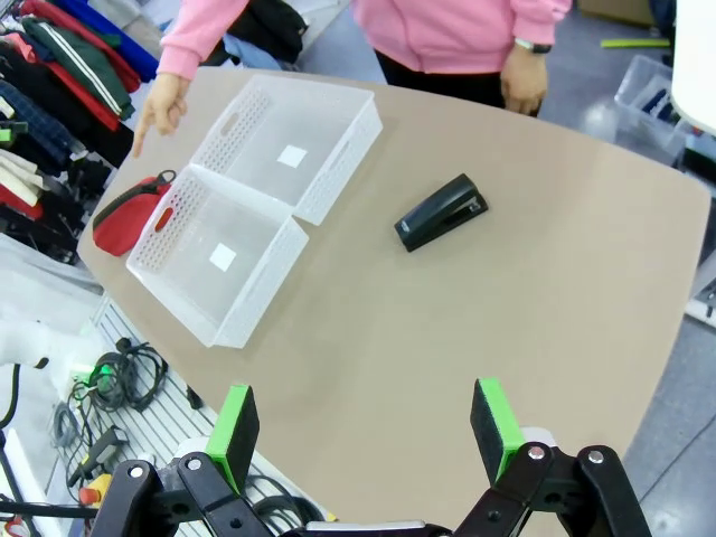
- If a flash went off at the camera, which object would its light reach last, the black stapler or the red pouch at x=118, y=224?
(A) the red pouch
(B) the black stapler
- (A)
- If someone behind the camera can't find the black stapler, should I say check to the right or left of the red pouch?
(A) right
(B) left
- (A)
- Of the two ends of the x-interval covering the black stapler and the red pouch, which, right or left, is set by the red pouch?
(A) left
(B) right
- (A)
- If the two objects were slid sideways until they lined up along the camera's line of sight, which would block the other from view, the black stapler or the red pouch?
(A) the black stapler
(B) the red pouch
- (A)
